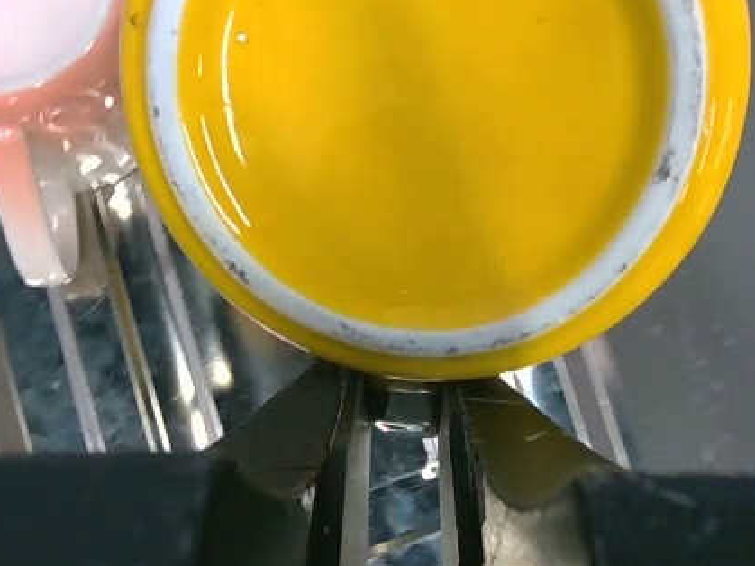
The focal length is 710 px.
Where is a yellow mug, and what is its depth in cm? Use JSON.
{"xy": [435, 44], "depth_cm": 9.0}
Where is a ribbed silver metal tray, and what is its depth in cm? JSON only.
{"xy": [130, 357], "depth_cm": 28.2}
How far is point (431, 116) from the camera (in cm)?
9.1
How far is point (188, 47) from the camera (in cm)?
8.8
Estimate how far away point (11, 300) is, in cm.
27.4
